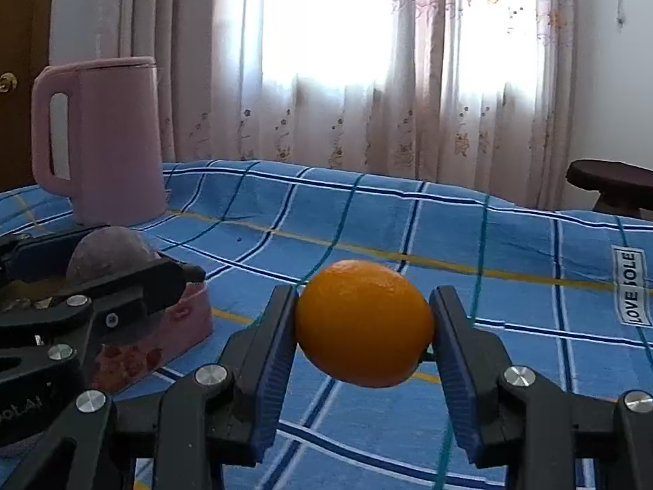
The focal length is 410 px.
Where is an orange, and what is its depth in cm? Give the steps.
Location: (365, 326)
Endpoints: (302, 293), (423, 353)
Size in pixels = √((423 - 302)² + (353 - 293)²) = 135 px
True size ≈ 3.6 cm
Depth = focal length · true size / size in pixels = 410 · 3.6 / 135 = 10.9 cm
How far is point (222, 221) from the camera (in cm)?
49.3
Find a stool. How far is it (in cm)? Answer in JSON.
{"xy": [627, 189], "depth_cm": 165.7}
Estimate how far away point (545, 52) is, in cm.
203.0
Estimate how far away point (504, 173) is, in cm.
208.9
